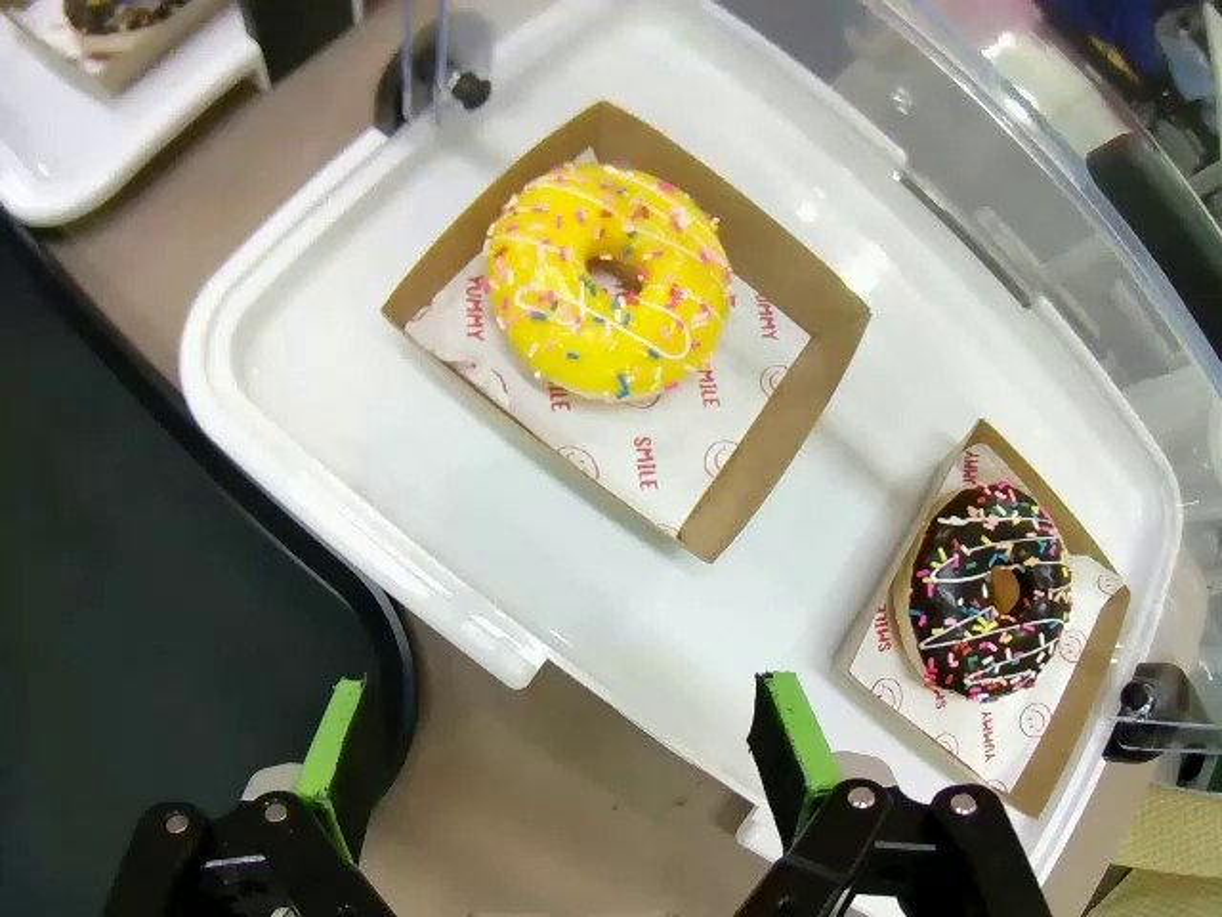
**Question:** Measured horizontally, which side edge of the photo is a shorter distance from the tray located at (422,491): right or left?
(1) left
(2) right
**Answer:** 1

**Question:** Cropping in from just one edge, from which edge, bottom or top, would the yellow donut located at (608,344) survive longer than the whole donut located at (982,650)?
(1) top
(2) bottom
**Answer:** 2

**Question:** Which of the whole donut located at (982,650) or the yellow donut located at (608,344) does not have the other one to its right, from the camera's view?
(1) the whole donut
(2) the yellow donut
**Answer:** 1

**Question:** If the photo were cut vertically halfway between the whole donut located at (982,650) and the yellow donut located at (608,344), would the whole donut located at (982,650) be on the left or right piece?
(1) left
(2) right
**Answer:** 2

